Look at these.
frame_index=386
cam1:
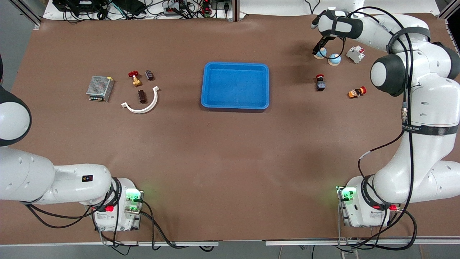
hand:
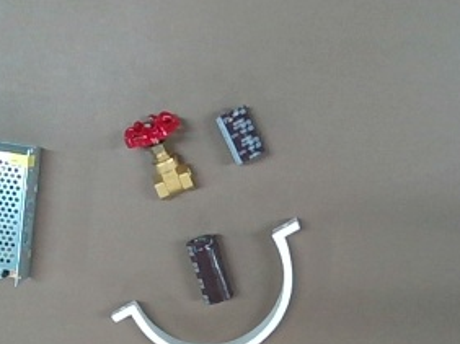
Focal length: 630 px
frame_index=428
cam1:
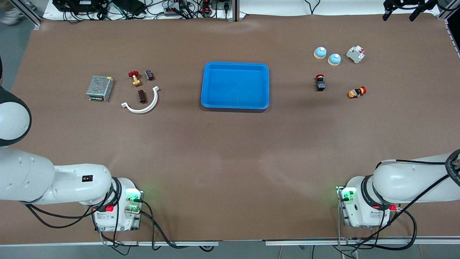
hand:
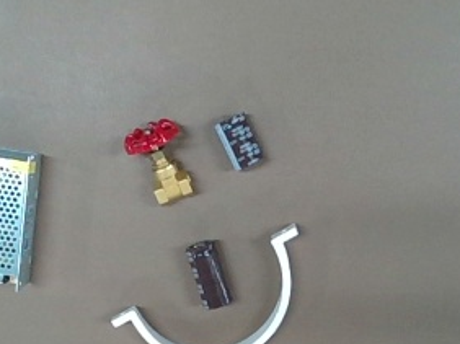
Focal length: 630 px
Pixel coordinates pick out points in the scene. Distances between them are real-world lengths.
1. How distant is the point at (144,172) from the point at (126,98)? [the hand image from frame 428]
7.0 centimeters
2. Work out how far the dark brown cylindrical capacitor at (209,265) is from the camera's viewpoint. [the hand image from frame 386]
58.7 centimeters
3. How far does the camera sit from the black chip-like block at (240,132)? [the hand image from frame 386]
57.5 centimeters
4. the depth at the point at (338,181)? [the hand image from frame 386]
60.2 centimeters
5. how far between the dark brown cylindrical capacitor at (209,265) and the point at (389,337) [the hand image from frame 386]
19.3 centimeters
